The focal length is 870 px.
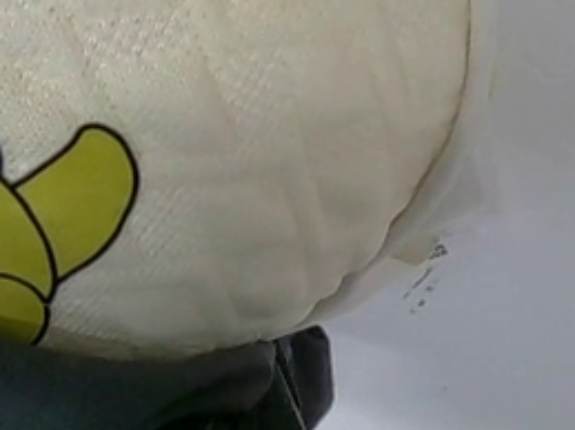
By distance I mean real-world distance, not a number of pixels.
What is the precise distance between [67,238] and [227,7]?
0.109 feet

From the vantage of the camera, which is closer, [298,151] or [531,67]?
[298,151]

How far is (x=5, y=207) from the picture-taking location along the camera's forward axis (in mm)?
101

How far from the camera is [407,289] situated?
199 mm

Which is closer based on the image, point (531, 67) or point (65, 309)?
point (65, 309)

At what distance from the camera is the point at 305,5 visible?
0.10 metres

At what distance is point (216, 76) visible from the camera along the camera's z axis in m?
0.10

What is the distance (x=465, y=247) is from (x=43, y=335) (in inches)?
4.22

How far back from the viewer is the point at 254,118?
0.10 meters

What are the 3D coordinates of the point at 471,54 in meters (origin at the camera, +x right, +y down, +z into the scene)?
(0.024, -0.021, 0.116)

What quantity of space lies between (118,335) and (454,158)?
0.05 m

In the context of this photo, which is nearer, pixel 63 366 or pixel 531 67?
pixel 63 366

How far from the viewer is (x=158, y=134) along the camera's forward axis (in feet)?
0.33

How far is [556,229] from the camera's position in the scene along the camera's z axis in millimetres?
190

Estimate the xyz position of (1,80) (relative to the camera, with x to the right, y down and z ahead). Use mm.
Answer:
(-31, -14, 93)

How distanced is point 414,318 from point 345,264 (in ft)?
0.27

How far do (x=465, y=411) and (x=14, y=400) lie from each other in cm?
13.9

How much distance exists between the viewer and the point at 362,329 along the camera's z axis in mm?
206

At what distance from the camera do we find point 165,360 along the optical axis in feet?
0.40

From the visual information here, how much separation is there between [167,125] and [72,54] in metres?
0.01

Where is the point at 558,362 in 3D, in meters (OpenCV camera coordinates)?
(0.066, 0.036, 0.211)
